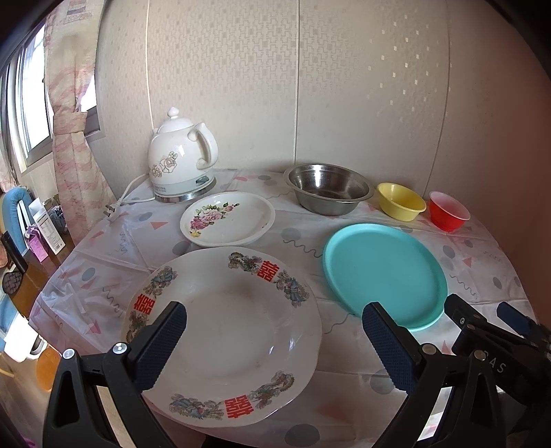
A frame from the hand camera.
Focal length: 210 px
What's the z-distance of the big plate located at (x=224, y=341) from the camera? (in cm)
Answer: 19.5 cm
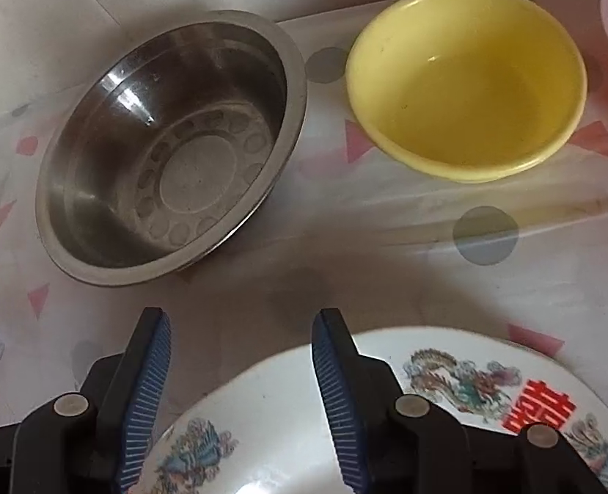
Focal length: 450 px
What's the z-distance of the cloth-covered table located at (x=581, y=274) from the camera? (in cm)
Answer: 17.3 cm
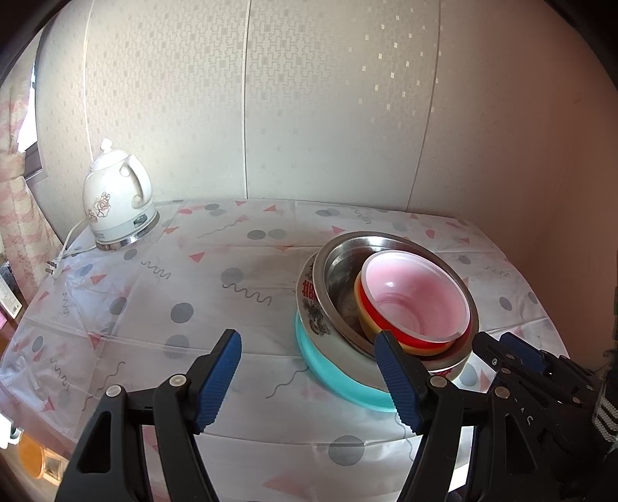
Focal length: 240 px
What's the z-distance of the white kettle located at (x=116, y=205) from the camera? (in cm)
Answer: 29.6 cm
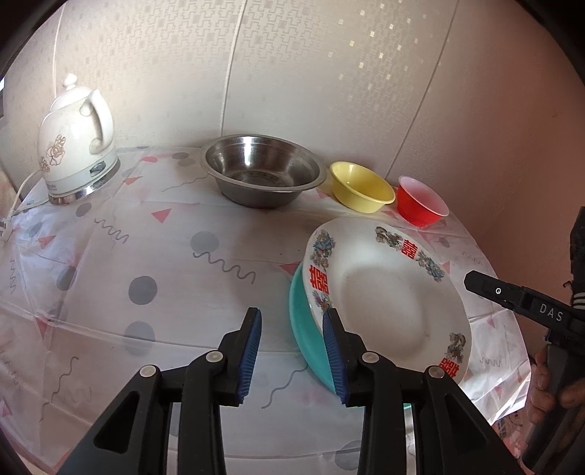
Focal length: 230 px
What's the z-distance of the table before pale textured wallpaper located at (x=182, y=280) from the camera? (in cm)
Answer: 19.4 cm
